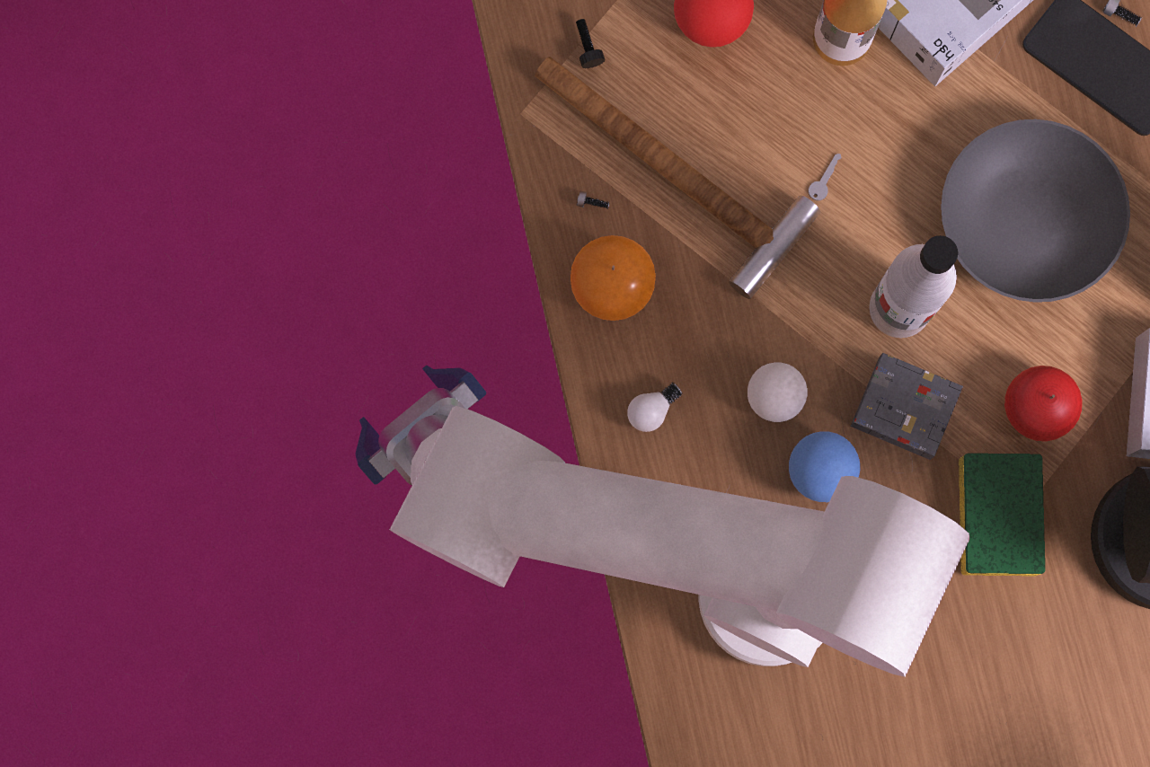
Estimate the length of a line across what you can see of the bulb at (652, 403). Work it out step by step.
True span ≈ 4.8 cm
Edges: (635, 427), (665, 387)
Span in the image = √((665 − 635)² + (427 − 387)²) = 50 px
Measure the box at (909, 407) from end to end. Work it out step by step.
True span ≈ 8.4 cm
Edges: (865, 389), (947, 423)
Span in the image = √((947 − 865)² + (423 − 389)²) = 89 px
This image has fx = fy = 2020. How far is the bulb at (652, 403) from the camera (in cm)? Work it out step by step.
Distance = focal length × true span ÷ span in the image = 2020 × 4.8 ÷ 50 = 193.9 cm
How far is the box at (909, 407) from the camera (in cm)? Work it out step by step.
Distance = focal length × true span ÷ span in the image = 2020 × 8.4 ÷ 89 = 190.7 cm
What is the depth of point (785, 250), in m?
1.95
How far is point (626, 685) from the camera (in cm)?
269.7
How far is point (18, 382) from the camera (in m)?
2.77
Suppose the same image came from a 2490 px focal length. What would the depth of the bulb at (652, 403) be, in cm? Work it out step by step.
Distance = focal length × true span ÷ span in the image = 2490 × 4.8 ÷ 50 = 239.0 cm
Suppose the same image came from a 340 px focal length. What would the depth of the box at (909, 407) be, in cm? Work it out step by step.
Distance = focal length × true span ÷ span in the image = 340 × 8.4 ÷ 89 = 32.1 cm
